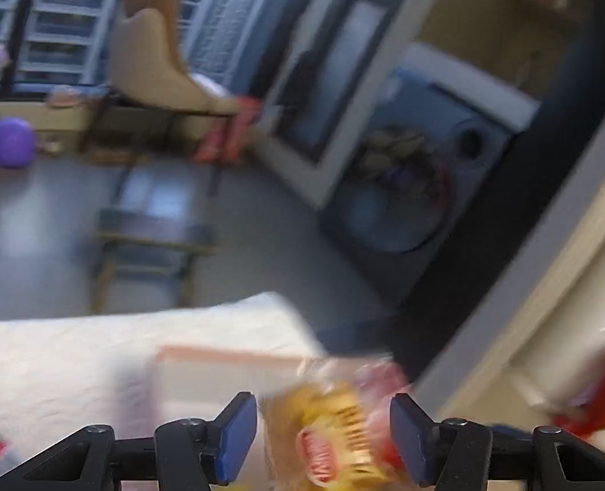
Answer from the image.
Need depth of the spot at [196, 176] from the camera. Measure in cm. 189.0 cm
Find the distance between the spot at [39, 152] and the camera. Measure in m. 1.528 m
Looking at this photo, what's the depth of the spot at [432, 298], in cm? 148.8 cm
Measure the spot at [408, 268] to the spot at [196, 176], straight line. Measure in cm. 101.5 cm
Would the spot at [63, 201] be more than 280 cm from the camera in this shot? No
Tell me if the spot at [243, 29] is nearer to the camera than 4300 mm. Yes
